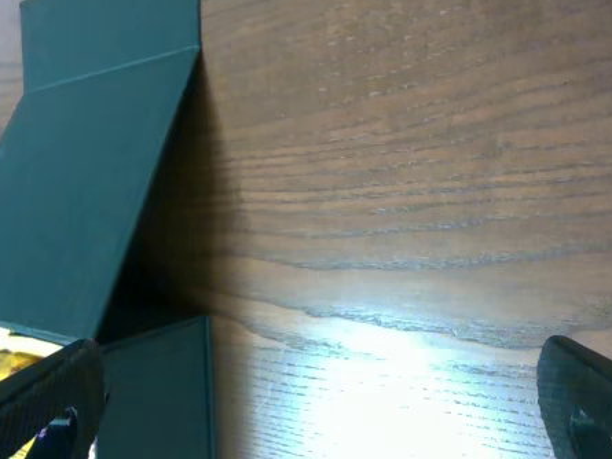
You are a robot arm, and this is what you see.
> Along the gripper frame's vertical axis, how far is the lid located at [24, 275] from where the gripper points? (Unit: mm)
down: 72
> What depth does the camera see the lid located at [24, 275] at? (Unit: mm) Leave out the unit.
259
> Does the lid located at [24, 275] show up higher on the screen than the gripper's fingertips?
yes
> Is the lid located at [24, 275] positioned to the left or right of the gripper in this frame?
left
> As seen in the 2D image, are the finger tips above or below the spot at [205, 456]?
above
